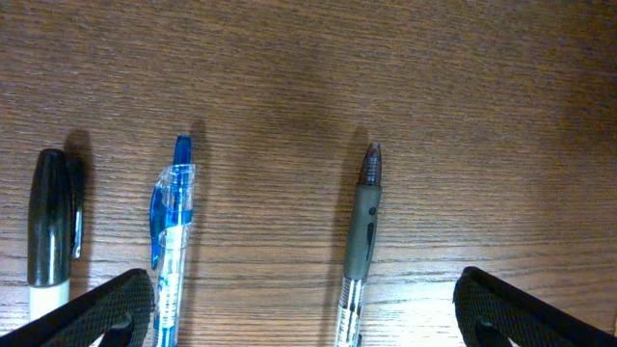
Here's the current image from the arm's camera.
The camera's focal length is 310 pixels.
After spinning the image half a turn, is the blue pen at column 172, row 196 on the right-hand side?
yes
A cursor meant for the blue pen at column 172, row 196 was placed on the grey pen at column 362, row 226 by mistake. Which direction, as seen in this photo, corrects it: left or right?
left
